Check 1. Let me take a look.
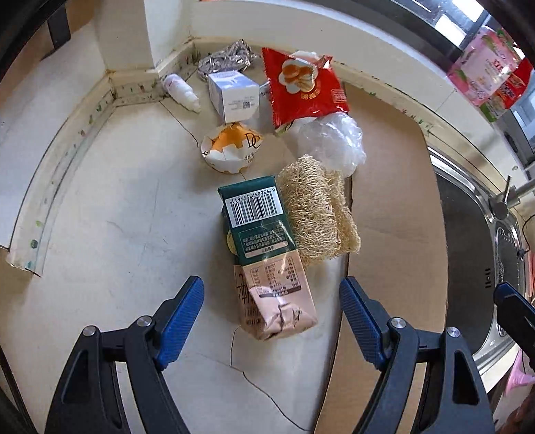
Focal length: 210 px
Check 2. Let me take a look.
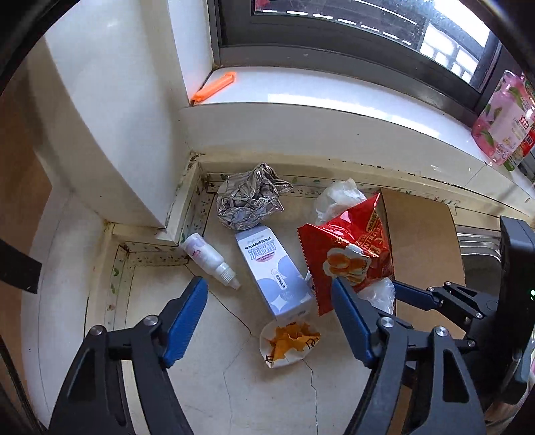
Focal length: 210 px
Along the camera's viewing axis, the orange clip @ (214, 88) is 169 mm out.
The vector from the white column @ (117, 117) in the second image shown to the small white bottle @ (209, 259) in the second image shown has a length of 149 mm.
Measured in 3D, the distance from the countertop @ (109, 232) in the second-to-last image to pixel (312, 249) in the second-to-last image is 175 mm.
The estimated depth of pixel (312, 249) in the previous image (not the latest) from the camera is 137 mm.
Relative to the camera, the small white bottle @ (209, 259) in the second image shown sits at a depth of 193 mm.
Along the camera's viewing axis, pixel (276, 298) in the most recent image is 153 mm out.
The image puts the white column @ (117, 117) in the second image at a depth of 90 mm.
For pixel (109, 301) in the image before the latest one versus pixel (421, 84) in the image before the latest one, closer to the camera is pixel (109, 301) in the image before the latest one.
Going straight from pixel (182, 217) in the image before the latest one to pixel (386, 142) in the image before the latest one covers 259 mm.
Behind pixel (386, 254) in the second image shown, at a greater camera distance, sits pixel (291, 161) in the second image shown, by 70 mm.
